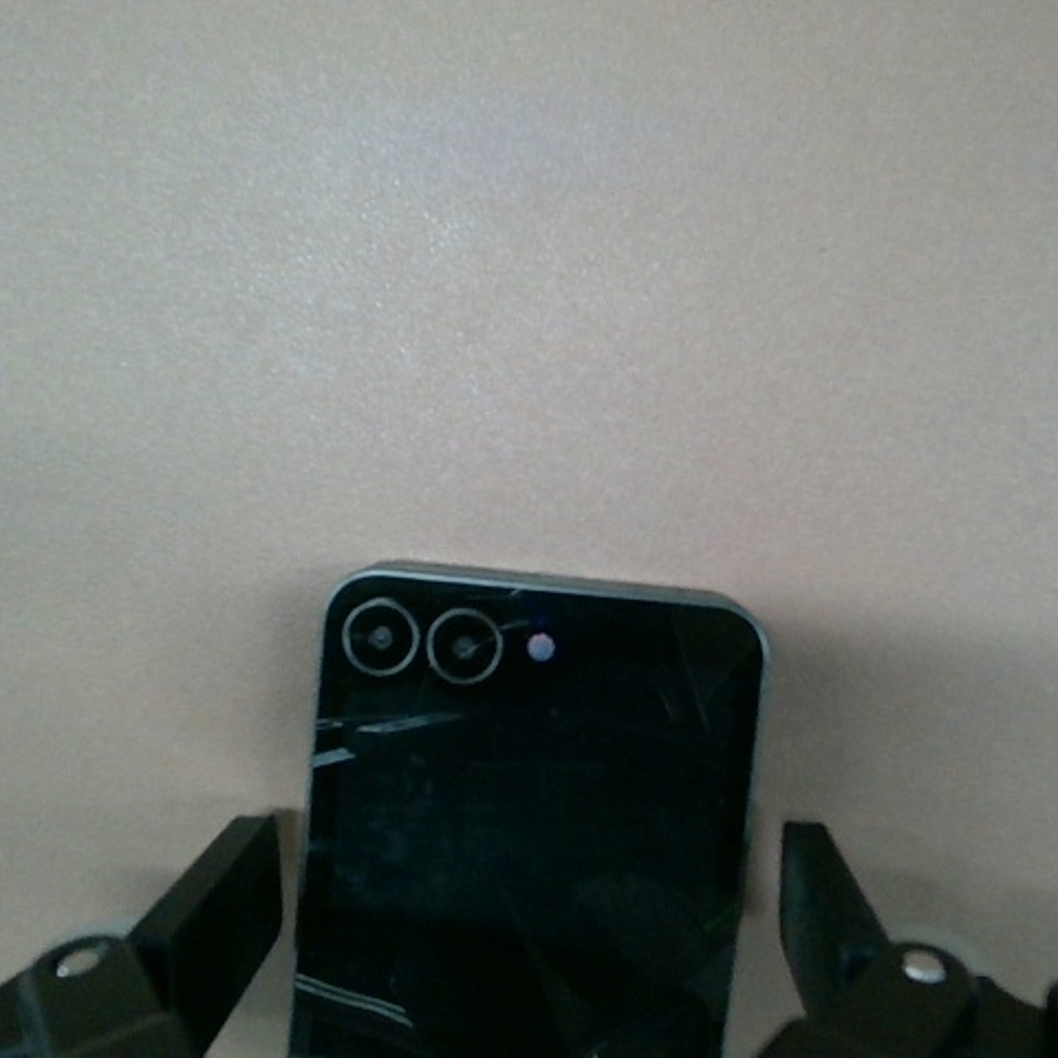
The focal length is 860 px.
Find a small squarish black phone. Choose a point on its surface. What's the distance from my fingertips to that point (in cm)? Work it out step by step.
Where the fingertips would meet: at (537, 843), depth ~ 16.4 cm
Small squarish black phone: at (523, 880), depth ~ 14.0 cm
Forward = object depth - fingertip depth = 14.0 - 16.4 = -2.4 cm
Right of the fingertips ~ -0.1 cm
Down from the fingertips ~ -0.3 cm
Distance = sqrt(forward**2 + right**2 + down**2) = sqrt((-2.4)**2 + (-0.1)**2 + (-0.3)**2) = 2.4 cm
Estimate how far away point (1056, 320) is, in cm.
15.1
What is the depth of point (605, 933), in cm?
14.0
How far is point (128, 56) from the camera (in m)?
0.147
